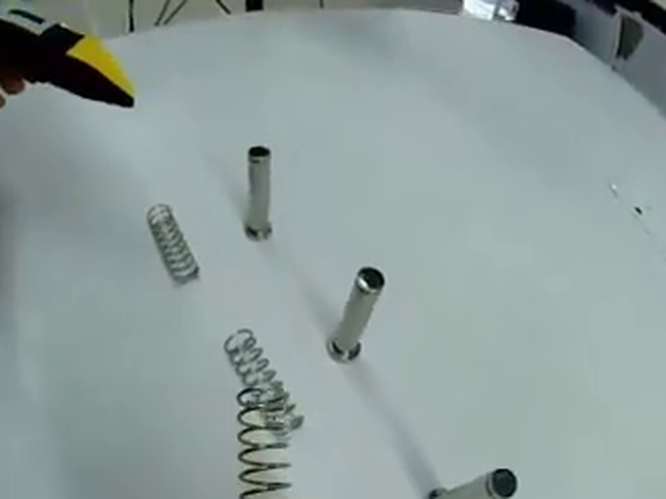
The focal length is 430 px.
Prompt: How far into the scene is the surface at (272,115), counting from the camera?
Response: Roughly 34.8 cm

Prompt: camera distance: the surface at (318,417) less than the surface at (495,168)?
Response: Yep

Prompt: Can you tell how far the surface at (365,413) is from the camera?
Response: Roughly 19.0 cm

